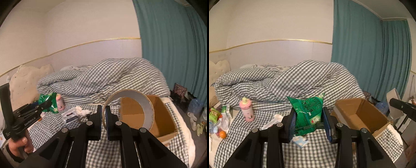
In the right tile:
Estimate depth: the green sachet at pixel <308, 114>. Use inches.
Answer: about 4.1 in
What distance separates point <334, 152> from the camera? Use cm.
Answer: about 28.5 cm
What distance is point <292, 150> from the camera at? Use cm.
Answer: about 28.3 cm
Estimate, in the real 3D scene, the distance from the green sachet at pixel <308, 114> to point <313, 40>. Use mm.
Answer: about 1355 mm
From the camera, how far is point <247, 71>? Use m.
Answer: about 0.493 m
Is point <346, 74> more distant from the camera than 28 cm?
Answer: yes
